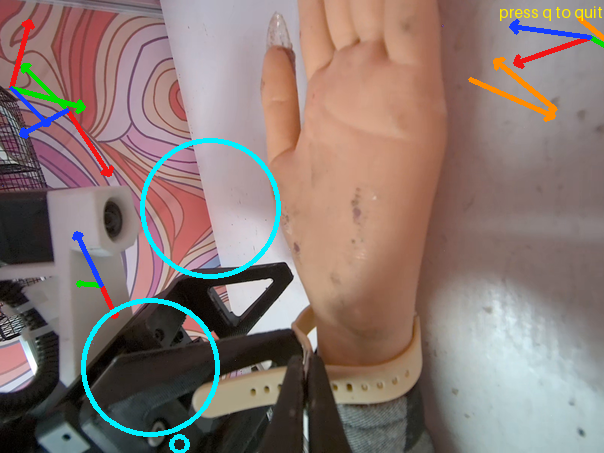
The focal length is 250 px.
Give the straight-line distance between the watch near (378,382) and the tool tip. 1.0 inches
